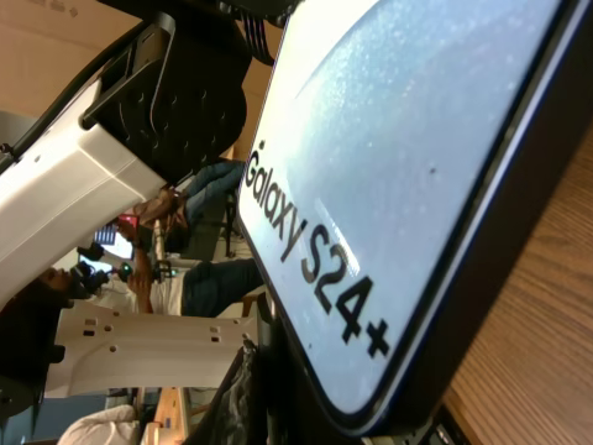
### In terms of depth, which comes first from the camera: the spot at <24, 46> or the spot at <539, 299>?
The spot at <539, 299>.

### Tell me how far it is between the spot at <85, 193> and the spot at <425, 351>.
About 24.1 centimeters.

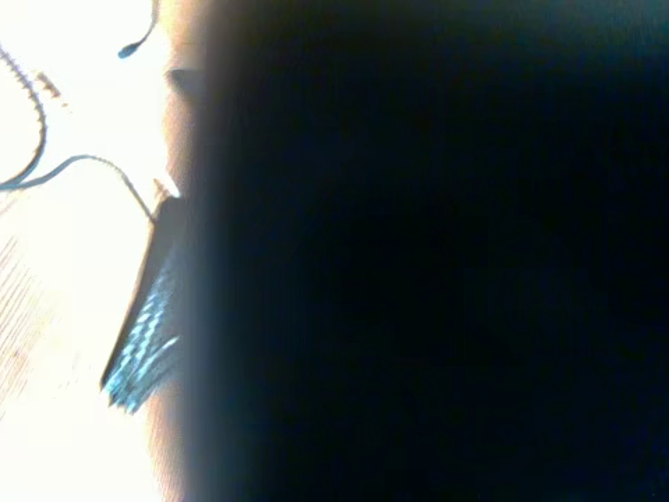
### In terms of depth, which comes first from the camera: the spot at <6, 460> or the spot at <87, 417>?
The spot at <6, 460>.

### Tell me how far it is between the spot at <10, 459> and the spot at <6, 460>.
About 0.2 centimeters.

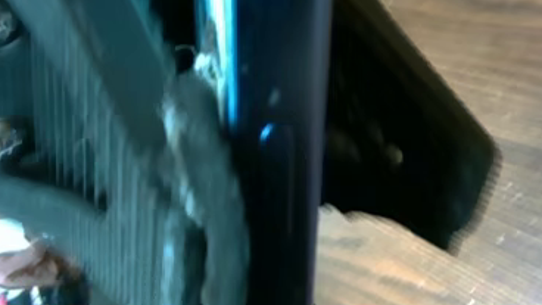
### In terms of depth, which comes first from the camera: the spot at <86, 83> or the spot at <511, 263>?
The spot at <86, 83>.

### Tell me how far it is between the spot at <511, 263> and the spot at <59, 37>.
About 22.2 centimeters.

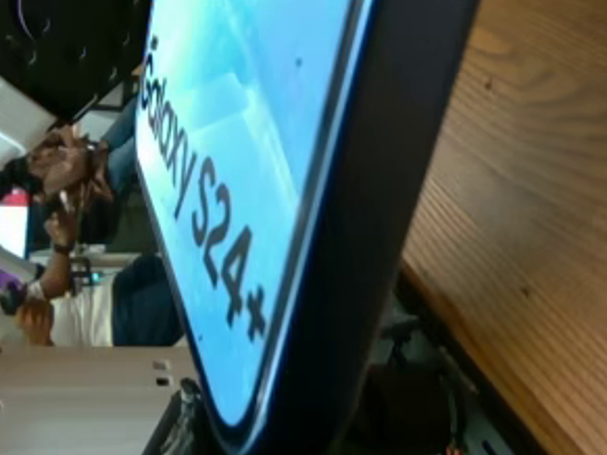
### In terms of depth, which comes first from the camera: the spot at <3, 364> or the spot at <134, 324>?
The spot at <3, 364>.

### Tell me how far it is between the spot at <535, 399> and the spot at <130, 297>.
About 163.3 centimeters.

